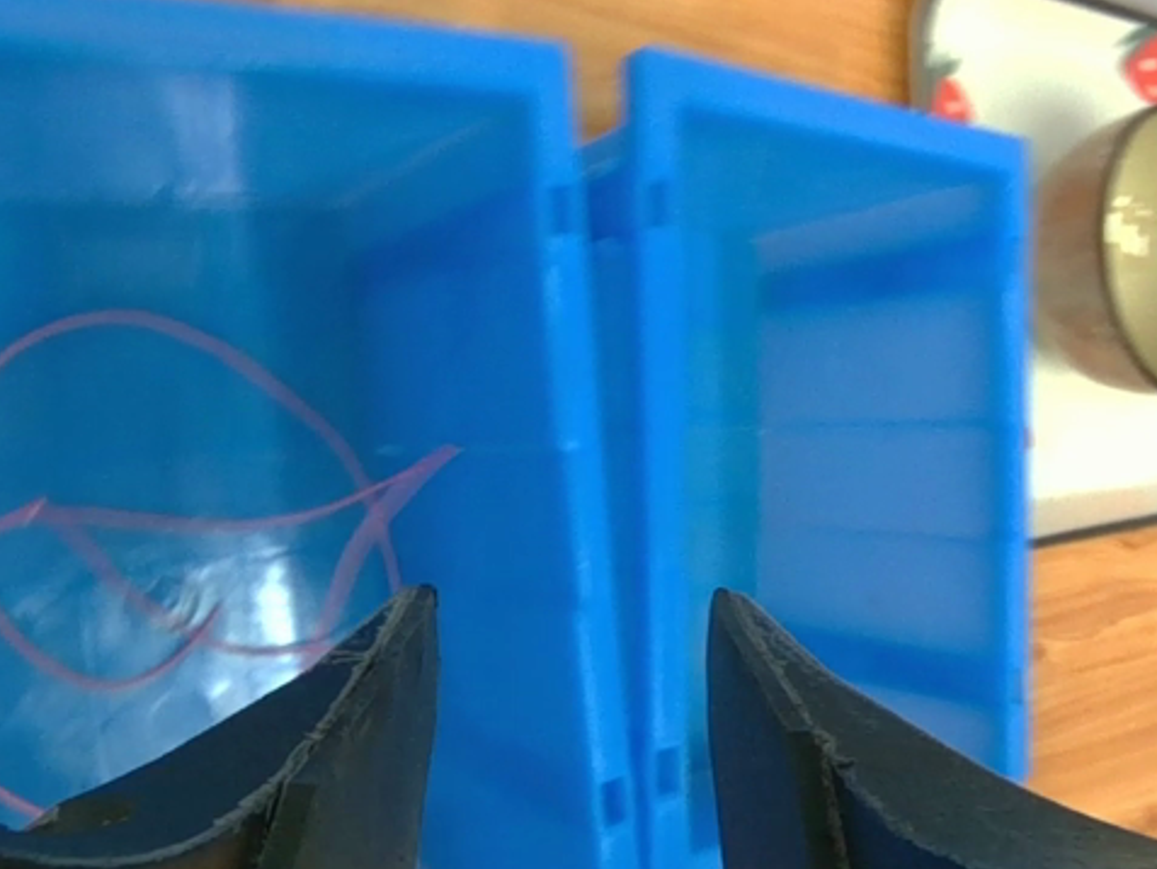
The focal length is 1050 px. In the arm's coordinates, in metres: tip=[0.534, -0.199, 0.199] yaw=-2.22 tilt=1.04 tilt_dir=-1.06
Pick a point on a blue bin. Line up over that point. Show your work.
Blue bin: pixel (20, 154)
Going straight down, the gripper lands at: (220, 564)
Gap right in the picture ≈ -0.059 m
Gap up in the picture ≈ 0.092 m
Picture right, in the arm's axes = (cos(yaw), sin(yaw)) = (cos(-2.22), sin(-2.22)) = (-0.605, -0.797)
Picture up, in the arm's axes = (-sin(yaw), cos(yaw)) = (0.797, -0.605)
Move = gap right * picture right + gap up * picture up = -0.059 * (-0.605, -0.797) + 0.092 * (0.797, -0.605) = (0.109, -0.009) m
Target = tip + move = (0.534, -0.199) + (0.109, -0.009) = (0.643, -0.208) m
Distance to move = sqrt(0.109^2 + (-0.009)^2) = 0.109 m
Lined up to begin with (within 0.02 m)? 0.109 >= 0.02, so no
